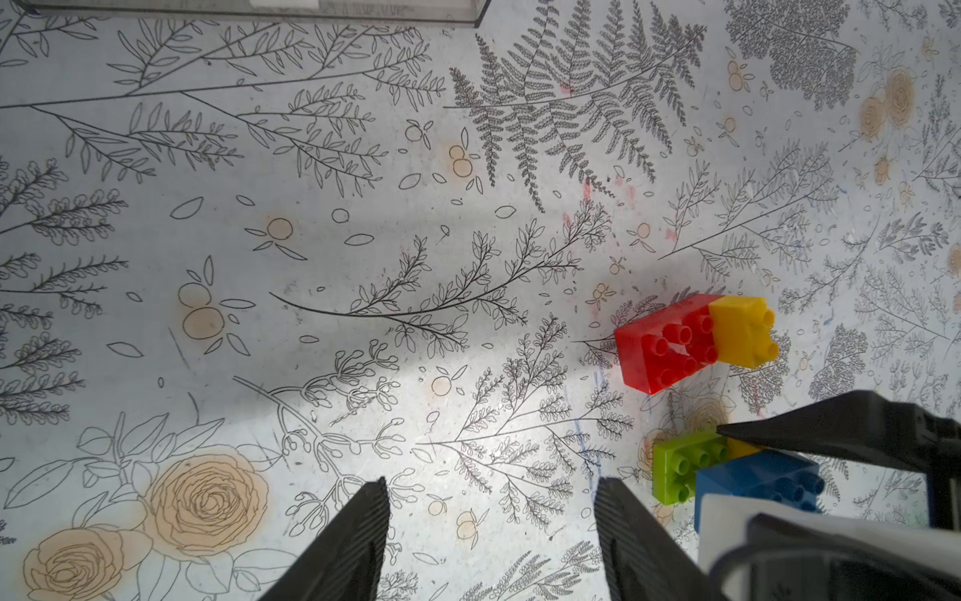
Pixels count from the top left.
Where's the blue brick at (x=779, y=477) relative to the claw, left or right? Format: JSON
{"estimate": "right"}

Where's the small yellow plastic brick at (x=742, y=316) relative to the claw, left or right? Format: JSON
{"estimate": "right"}

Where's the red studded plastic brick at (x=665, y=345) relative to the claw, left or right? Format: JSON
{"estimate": "right"}

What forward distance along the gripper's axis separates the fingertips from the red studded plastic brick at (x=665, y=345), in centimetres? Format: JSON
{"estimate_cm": 7.9}

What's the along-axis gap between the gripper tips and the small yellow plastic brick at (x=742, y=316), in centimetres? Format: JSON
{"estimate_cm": 8.4}

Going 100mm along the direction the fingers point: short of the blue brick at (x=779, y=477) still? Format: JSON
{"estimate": false}

